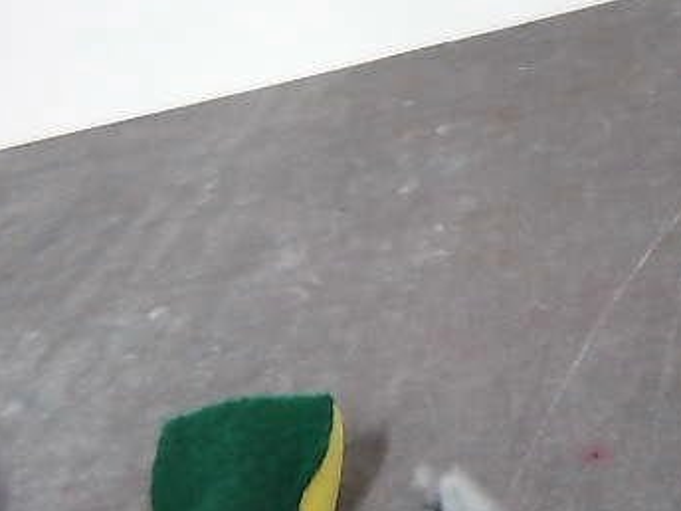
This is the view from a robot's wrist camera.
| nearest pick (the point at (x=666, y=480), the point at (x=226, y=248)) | the point at (x=666, y=480) |
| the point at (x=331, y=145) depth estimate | 24.9 inches |
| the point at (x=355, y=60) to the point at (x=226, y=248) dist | 12.0 inches |
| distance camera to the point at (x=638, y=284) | 14.6 inches |
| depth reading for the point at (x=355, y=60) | 30.7 inches |
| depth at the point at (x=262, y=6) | 30.4 inches |
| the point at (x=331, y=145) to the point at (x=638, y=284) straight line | 12.1 inches |
